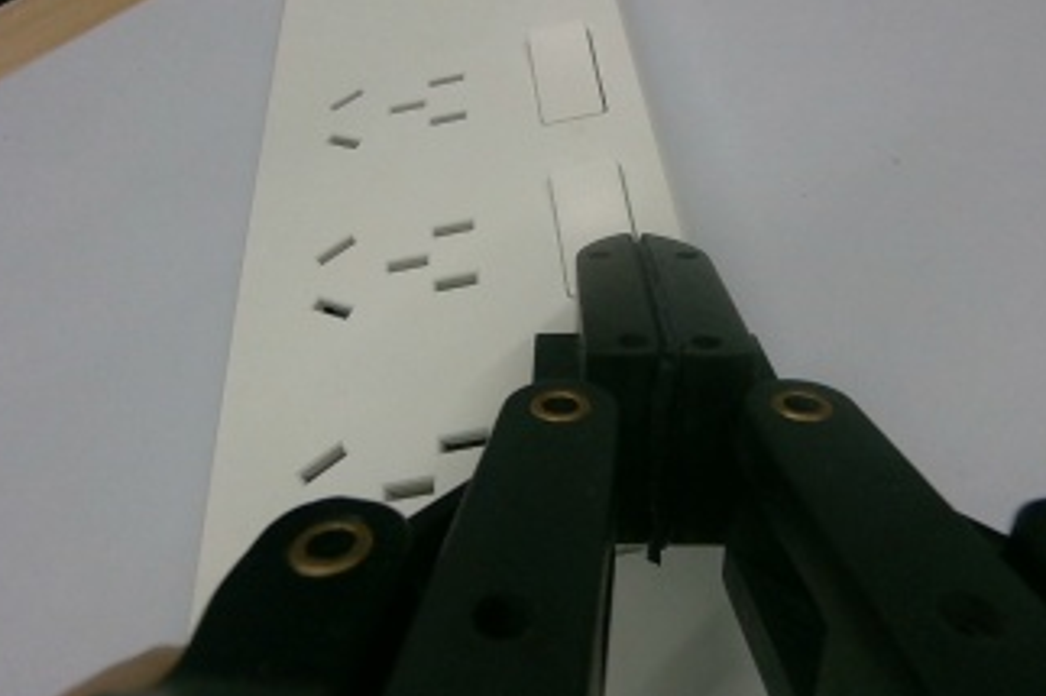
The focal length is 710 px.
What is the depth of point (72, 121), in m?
0.218
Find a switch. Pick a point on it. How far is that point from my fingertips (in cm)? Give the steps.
Where the fingertips would meet: pixel (648, 343), depth ~ 11.2 cm
Switch: pixel (558, 46), depth ~ 16.2 cm
Ahead = object depth - fingertip depth = 16.2 - 11.2 = 5.0 cm
Right of the fingertips ~ -1.6 cm
Down from the fingertips ~ -6.8 cm
Distance = sqrt(ahead**2 + right**2 + down**2) = sqrt(5.0**2 + (-1.6)**2 + (-6.8)**2) = 8.6 cm
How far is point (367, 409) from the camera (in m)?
0.120
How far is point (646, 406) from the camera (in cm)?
8.6
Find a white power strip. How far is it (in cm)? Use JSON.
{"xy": [458, 147], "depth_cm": 15.0}
